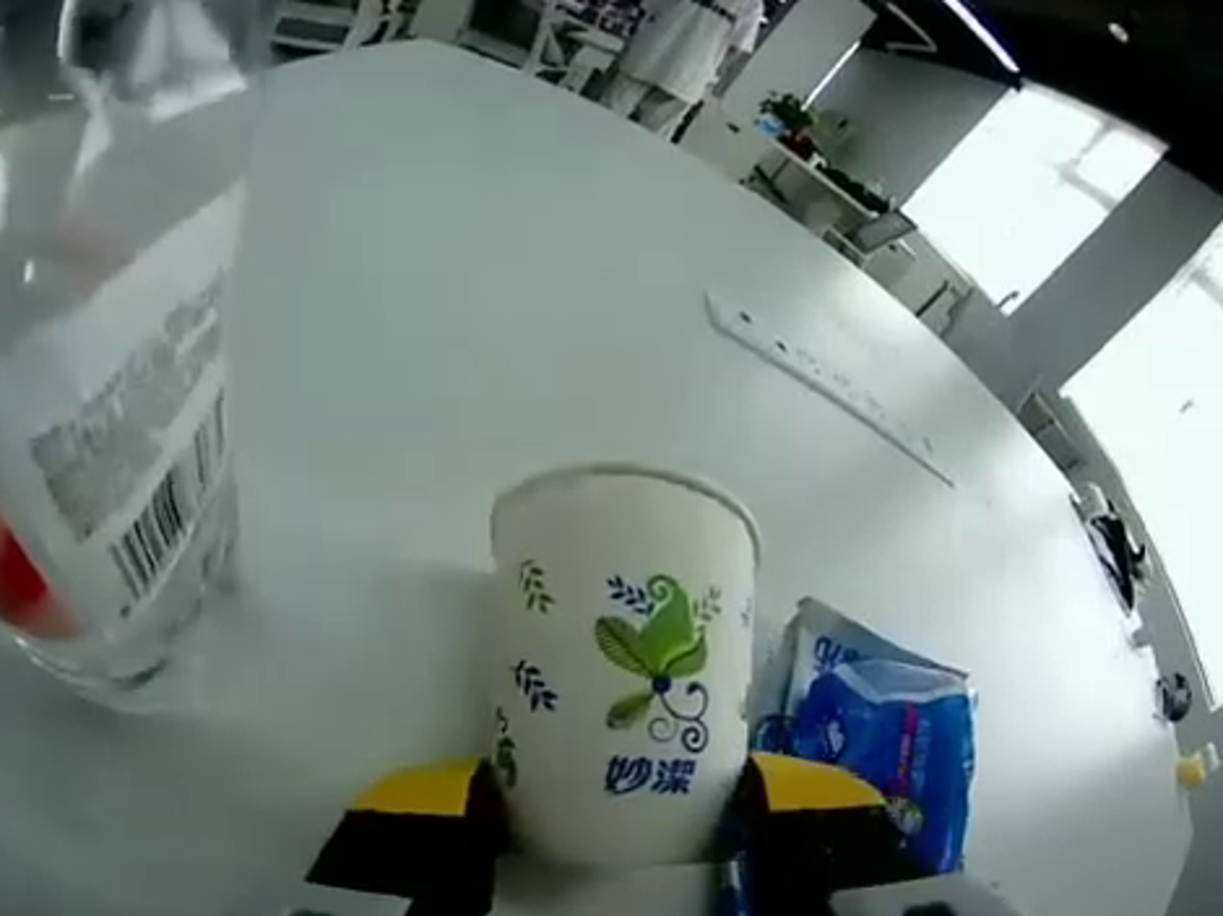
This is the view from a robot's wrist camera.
the paper cup measured width (centimeters)	5
farther target (the paper cup, the blue packet)	blue packet
direct distance the blue packet near (891, 737)–the paper cup near (625, 672) (centimeters)	12
